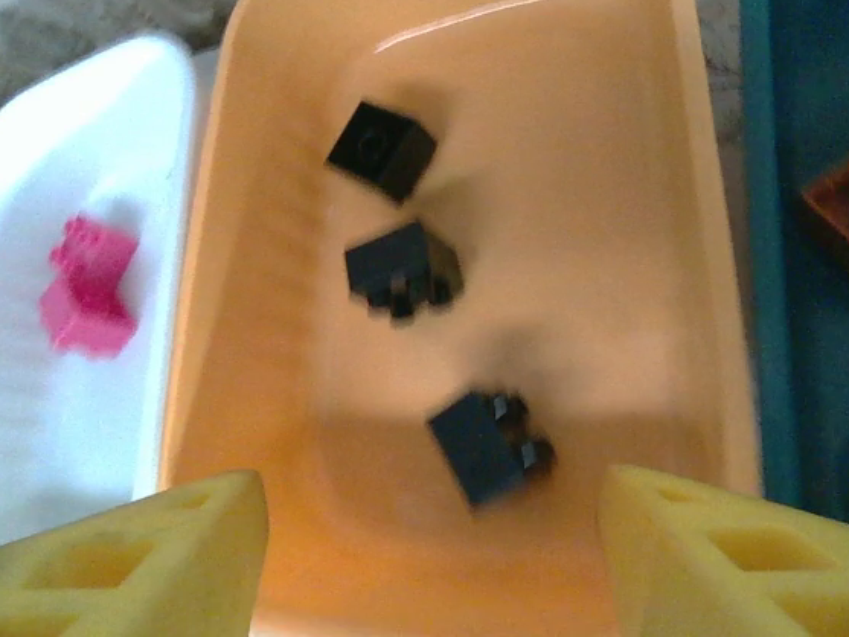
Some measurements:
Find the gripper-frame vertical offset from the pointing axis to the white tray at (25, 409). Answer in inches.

You'd move 4.5 in down.

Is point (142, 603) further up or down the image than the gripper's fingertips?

Point (142, 603) is further down in the image.

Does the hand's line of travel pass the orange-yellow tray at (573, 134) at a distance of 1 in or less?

no

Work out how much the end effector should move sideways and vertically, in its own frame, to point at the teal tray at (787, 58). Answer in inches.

Shift 4.7 in right and 2.1 in up.

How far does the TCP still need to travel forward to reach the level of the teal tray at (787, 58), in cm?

The teal tray at (787, 58) is 13.5 cm ahead.

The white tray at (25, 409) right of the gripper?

no

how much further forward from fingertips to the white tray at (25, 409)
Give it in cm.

Still 16.8 cm.

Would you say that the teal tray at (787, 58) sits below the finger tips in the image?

No.

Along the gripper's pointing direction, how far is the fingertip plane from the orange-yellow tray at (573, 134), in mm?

153 mm in the pointing direction.

